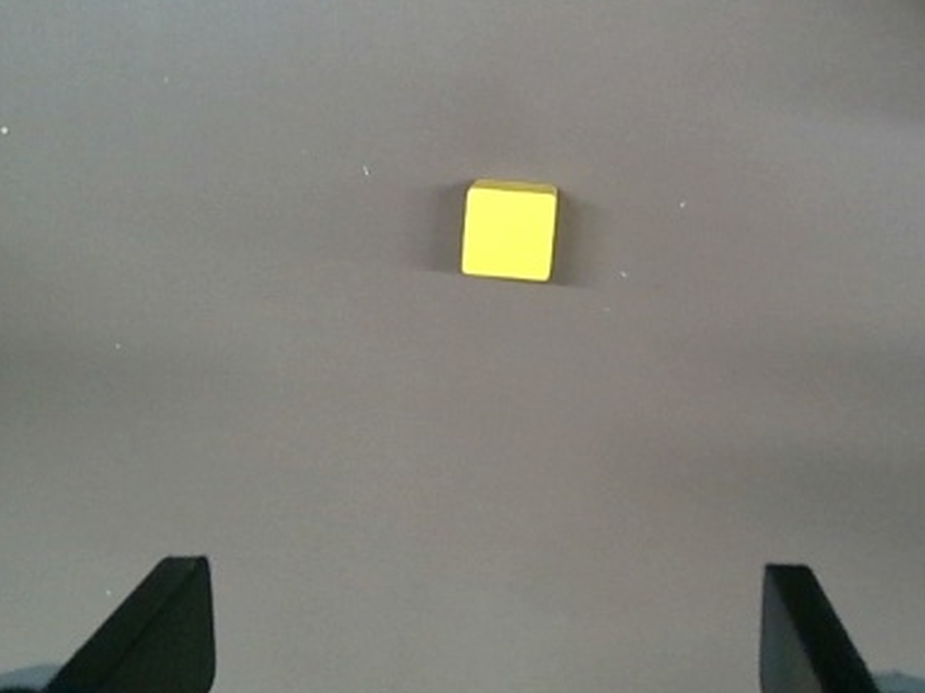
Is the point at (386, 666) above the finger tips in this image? No.
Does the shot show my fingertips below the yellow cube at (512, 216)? Yes.
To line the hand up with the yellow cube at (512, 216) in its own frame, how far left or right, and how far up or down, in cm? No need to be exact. Go 1cm left and 3cm up.
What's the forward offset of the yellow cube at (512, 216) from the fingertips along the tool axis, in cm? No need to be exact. Around 37cm to go.
